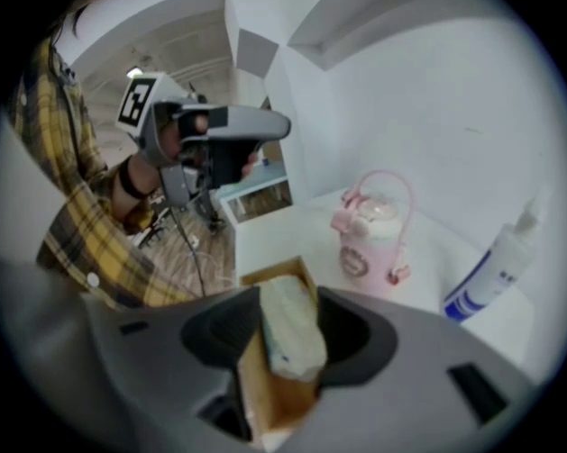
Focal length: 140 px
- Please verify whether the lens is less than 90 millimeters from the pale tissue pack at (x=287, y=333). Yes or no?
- No.
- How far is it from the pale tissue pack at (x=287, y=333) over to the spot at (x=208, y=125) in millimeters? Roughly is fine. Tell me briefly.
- Approximately 238 millimeters.
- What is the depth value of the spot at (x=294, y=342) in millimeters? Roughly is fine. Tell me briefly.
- 129 millimeters, roughly.
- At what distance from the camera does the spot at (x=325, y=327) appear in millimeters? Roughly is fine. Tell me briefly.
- Maybe 81 millimeters.
